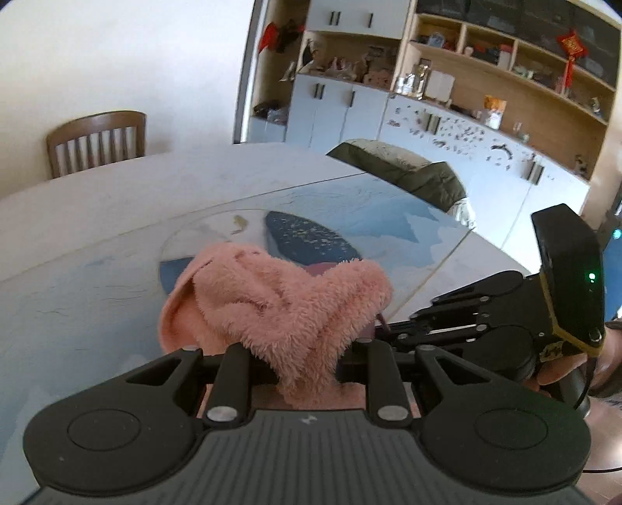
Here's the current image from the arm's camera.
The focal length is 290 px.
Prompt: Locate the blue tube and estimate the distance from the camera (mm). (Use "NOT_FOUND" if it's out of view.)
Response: NOT_FOUND

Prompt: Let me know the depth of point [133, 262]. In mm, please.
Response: 289 millimeters.

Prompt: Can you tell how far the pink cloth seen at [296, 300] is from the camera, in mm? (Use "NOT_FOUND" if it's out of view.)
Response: 113 millimeters.

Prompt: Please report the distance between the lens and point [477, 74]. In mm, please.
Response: 1623 millimeters.

